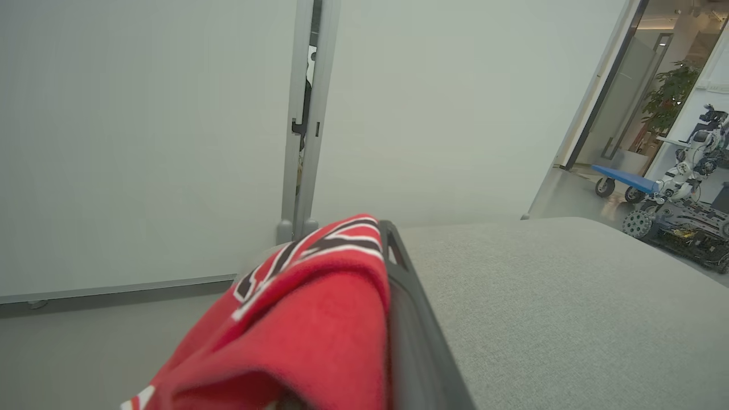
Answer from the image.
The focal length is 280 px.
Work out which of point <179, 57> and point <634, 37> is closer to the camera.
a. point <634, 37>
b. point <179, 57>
b
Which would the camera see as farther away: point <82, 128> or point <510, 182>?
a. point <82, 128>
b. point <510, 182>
b
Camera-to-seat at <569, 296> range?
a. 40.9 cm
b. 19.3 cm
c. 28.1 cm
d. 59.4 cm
a
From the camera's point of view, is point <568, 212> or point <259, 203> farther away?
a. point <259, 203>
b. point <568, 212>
b
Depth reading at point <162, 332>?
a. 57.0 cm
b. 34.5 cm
a
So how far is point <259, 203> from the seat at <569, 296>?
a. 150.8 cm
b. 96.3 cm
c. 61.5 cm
c
